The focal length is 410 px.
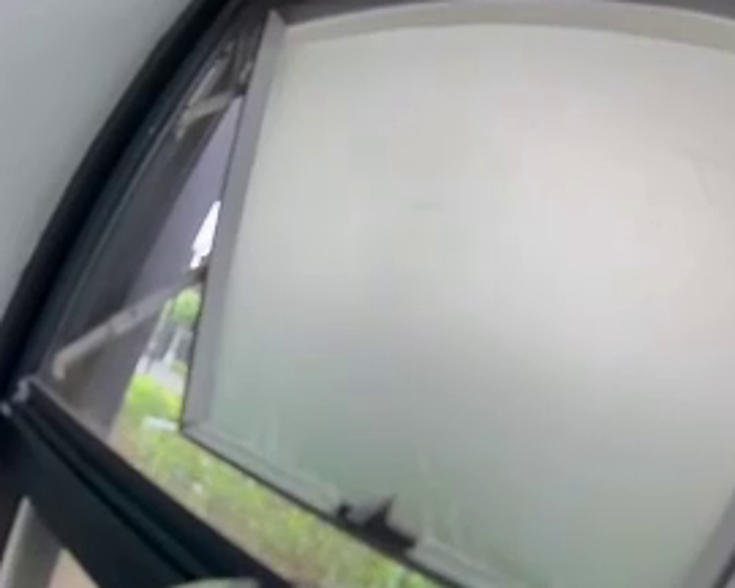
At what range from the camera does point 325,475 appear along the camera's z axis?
0.568 meters

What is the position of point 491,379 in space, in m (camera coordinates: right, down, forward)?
(0.153, 0.100, 0.497)

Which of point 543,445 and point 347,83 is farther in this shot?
point 347,83

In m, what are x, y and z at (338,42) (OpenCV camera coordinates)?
(-0.032, -0.415, 0.653)

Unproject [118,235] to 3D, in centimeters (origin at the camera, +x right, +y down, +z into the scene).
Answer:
(-33.6, -9.5, 50.6)

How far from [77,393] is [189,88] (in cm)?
49.0

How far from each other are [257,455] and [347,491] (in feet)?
0.548

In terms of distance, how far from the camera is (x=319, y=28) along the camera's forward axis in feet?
2.201

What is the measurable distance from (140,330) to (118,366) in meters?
0.074

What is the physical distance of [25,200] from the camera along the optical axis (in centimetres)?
43.5

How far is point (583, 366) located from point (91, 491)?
53.3 centimetres

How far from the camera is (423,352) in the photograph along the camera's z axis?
0.538 metres

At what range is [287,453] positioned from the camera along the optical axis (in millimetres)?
603

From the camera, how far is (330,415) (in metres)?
0.582

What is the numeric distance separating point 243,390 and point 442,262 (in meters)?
0.382

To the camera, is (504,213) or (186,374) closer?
(504,213)

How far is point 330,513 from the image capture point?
512 millimetres

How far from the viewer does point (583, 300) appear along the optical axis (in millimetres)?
468

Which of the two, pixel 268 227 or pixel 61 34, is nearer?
pixel 61 34

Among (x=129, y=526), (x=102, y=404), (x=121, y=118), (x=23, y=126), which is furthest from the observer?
(x=102, y=404)

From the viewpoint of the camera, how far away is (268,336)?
64.8 centimetres

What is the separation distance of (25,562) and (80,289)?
1.541ft

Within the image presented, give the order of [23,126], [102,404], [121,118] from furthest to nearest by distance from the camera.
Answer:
[102,404]
[121,118]
[23,126]
